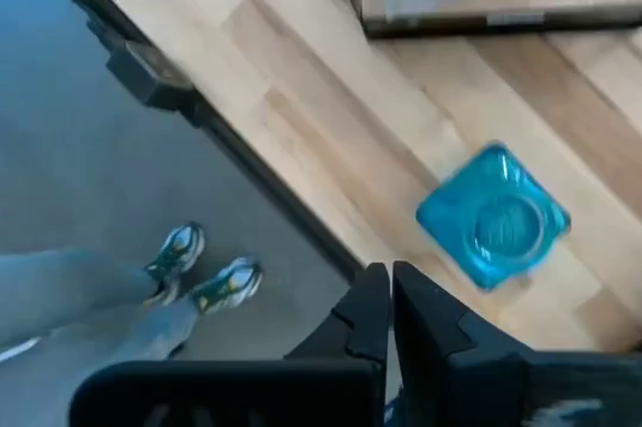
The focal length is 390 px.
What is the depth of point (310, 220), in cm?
34.2
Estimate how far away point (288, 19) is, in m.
0.323
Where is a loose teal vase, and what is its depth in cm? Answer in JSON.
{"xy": [493, 216], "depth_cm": 20.6}
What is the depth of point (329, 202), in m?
0.337
